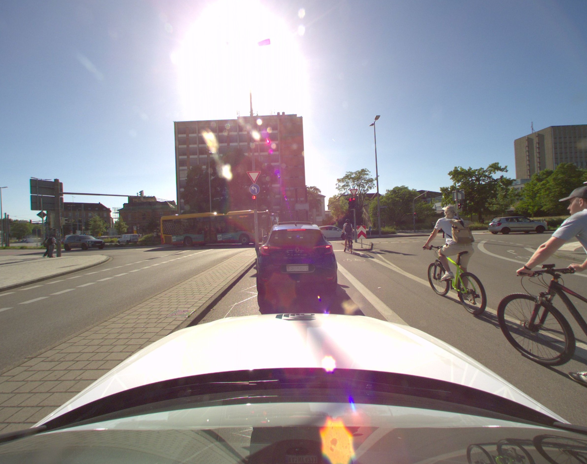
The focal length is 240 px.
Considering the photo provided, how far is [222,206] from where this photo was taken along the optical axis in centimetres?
4910

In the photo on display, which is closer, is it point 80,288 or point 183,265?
point 80,288

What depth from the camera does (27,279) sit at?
8.39m

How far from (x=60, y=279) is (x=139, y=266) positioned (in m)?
2.56

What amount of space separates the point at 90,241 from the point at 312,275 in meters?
32.7

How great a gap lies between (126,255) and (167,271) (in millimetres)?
11805

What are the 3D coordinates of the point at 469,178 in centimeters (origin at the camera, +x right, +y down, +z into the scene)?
(3435, -1036, 4668)

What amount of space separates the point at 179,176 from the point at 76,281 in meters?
79.5

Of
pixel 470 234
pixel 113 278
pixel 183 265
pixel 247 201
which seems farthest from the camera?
pixel 247 201

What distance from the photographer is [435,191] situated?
70.9m

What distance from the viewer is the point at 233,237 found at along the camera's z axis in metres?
21.7

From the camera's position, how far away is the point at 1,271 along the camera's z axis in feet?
38.5

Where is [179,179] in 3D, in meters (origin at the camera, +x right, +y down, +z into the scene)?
(-38.01, -17.14, 78.66)

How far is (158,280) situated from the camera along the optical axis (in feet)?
23.6

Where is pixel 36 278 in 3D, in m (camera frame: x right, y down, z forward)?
(-9.03, 1.60, 8.41)

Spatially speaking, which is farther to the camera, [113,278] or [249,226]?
[249,226]

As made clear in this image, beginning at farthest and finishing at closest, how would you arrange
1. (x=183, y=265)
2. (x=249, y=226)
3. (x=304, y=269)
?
(x=249, y=226) → (x=183, y=265) → (x=304, y=269)

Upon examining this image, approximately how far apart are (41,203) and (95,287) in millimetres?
18722

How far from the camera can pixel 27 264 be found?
14.4 m

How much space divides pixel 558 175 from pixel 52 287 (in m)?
73.1

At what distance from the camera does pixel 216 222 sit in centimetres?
2384

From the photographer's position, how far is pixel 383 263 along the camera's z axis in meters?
9.01

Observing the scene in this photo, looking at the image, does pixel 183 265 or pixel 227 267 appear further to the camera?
pixel 183 265
